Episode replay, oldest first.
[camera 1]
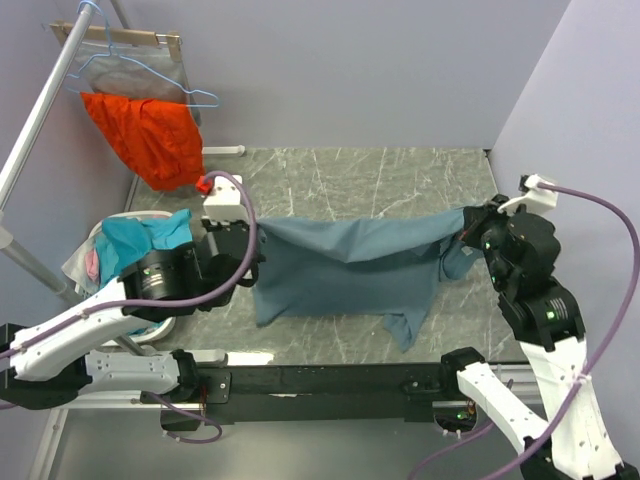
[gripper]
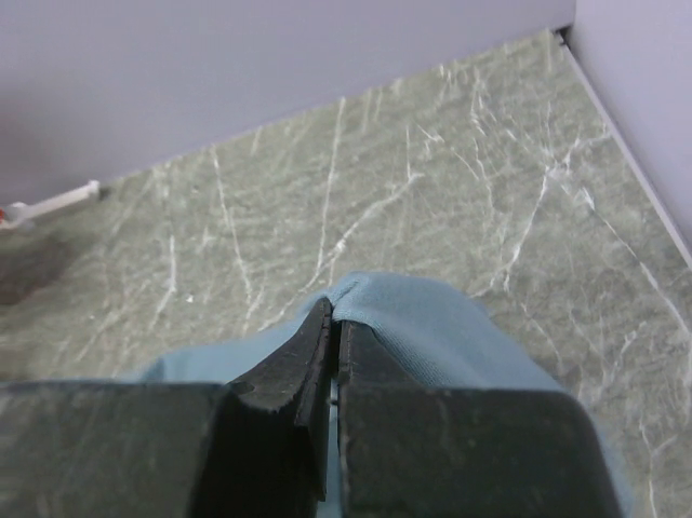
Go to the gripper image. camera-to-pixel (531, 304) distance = 46.8 cm
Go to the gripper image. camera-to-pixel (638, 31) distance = 47.3 cm
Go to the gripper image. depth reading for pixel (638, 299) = 43.8 cm
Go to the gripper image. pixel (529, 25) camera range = 62.7 cm
